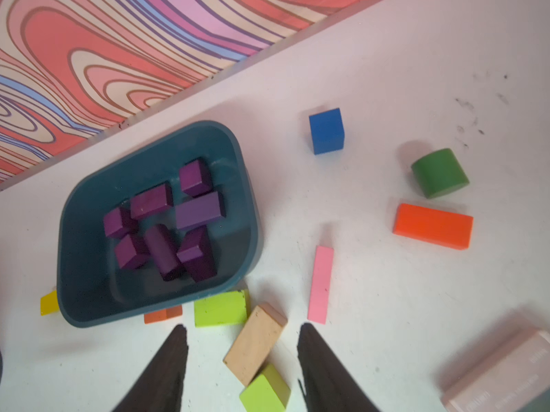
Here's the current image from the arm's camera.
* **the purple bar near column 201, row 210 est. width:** 3.3 centimeters
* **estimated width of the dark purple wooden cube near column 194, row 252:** 3.7 centimeters
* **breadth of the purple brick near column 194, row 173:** 3.7 centimeters
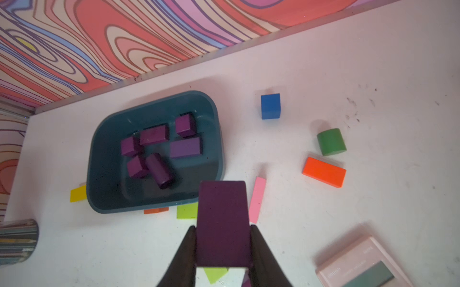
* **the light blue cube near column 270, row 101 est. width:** 3.0 centimeters
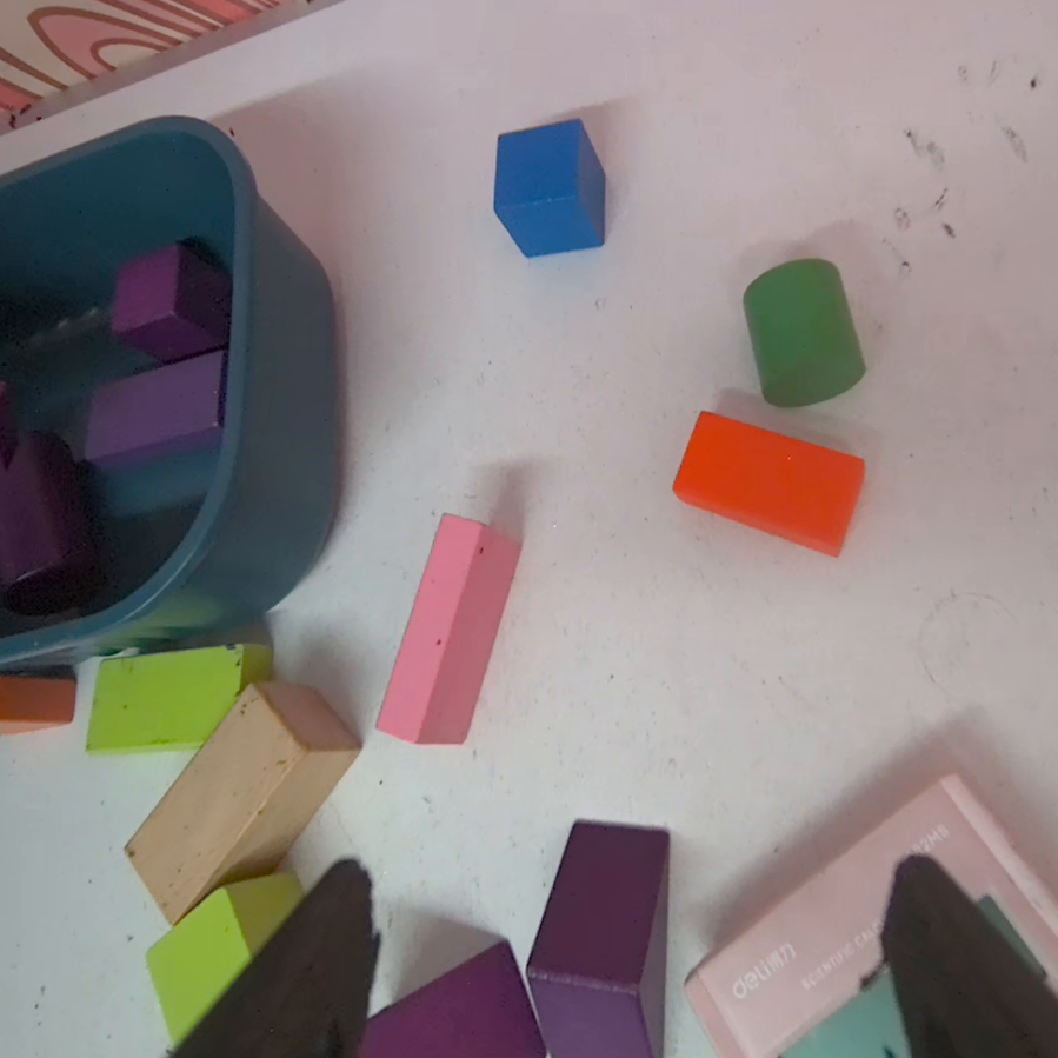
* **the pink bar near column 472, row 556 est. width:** 2.7 centimeters
